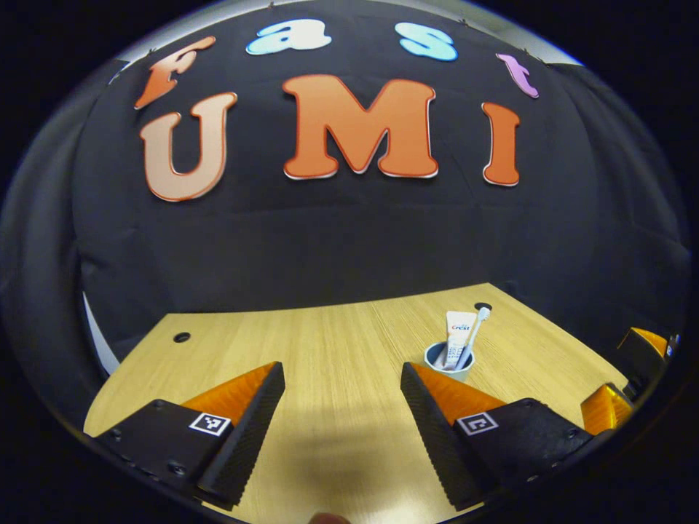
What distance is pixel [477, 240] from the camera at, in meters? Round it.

about 0.56 meters

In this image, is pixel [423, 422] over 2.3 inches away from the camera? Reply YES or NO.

YES

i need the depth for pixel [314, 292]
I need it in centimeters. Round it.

about 56 centimeters

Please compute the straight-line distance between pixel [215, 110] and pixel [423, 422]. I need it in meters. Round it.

about 0.62 meters

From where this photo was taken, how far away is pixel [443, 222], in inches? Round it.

about 21 inches

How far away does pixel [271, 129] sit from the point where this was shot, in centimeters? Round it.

about 39 centimeters

